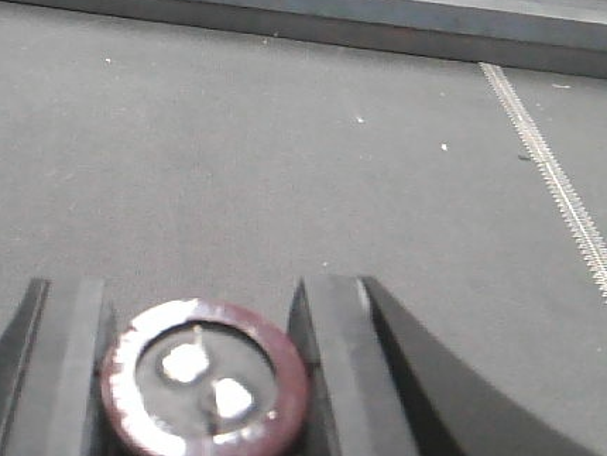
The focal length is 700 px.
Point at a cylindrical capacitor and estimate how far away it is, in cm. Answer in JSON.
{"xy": [203, 381], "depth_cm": 8.7}
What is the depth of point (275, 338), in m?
0.094
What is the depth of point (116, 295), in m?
0.549
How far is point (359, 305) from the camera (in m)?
0.101
